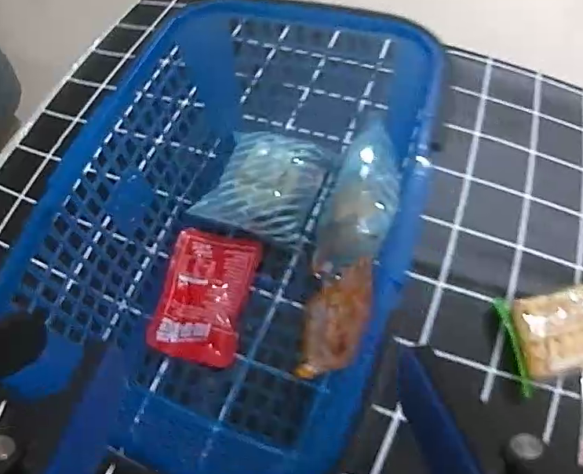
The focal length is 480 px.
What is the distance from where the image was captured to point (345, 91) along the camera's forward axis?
389mm

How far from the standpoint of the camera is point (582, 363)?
256 mm

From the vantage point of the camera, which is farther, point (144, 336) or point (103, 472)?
point (144, 336)

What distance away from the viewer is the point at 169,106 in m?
0.285

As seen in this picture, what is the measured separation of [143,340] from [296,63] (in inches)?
10.51

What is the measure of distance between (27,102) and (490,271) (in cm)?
117.0

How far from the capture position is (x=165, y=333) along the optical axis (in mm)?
290

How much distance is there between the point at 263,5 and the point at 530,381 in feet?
0.915

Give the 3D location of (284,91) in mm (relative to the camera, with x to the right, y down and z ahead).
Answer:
(-5, -123, 394)

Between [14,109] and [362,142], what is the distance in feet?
2.013

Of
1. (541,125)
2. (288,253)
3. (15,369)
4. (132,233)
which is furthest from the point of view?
(541,125)

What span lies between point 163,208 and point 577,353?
28.7 cm

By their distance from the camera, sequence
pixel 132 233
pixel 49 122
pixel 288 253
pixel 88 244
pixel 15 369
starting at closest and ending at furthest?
pixel 15 369, pixel 88 244, pixel 132 233, pixel 288 253, pixel 49 122

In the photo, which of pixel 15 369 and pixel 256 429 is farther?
pixel 256 429

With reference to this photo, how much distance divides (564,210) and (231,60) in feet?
0.864

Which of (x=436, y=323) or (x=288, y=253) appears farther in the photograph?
(x=288, y=253)

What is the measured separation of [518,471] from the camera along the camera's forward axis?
0.070 meters

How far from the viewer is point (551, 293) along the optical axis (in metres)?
0.289

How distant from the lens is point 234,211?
0.309 metres

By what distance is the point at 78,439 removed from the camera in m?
0.081

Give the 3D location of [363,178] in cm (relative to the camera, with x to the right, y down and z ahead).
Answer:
(4.0, -3.2, 26.2)

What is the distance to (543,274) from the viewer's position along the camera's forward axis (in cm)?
29.6

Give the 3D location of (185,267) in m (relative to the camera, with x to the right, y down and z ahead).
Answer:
(-0.070, 0.021, 0.313)
